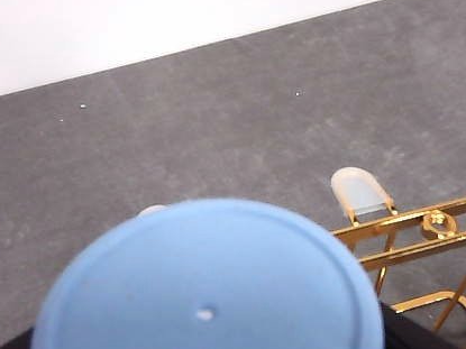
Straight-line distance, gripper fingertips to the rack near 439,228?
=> 8.1 centimetres
